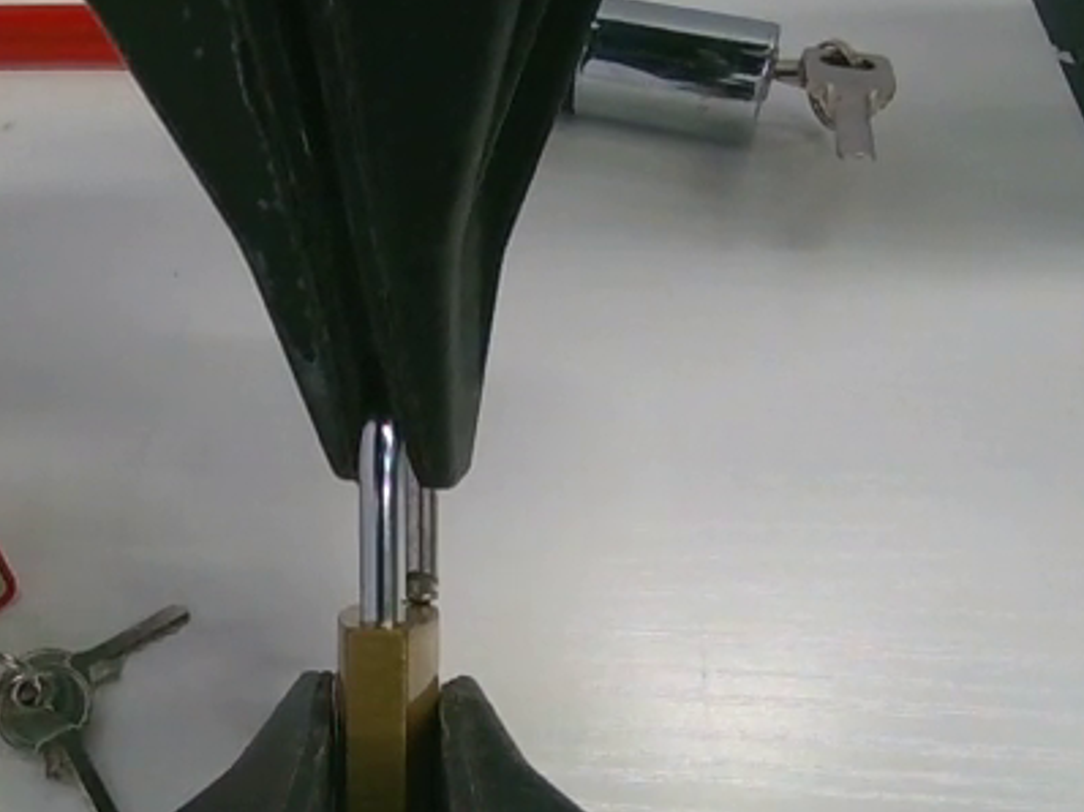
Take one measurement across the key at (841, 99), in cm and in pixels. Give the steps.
True size ≈ 1.6 cm
Endpoints: (810, 99), (891, 99)
Size in pixels = 891 − 810 = 81 px
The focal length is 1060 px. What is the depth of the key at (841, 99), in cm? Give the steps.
Distance from the camera = focal length × true size / size in pixels = 1060 × 1.6 / 81 = 20.9 cm
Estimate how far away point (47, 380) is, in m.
0.20
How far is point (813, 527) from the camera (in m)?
0.18
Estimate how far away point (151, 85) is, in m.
0.09
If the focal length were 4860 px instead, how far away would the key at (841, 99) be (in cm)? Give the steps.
Distance from the camera = focal length × true size / size in pixels = 4860 × 1.6 / 81 = 96.0 cm
